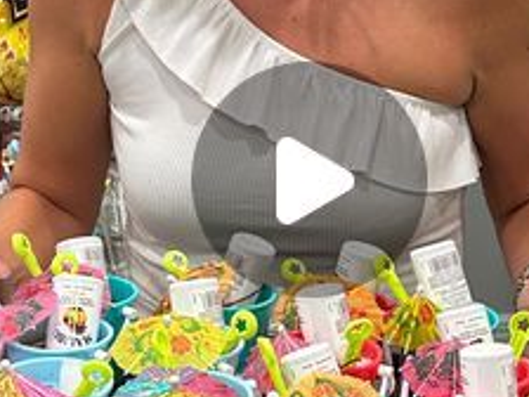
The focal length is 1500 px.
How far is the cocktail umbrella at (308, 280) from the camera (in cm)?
126.0
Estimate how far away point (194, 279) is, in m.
1.31
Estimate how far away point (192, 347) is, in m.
1.16
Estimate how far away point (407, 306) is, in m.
1.25
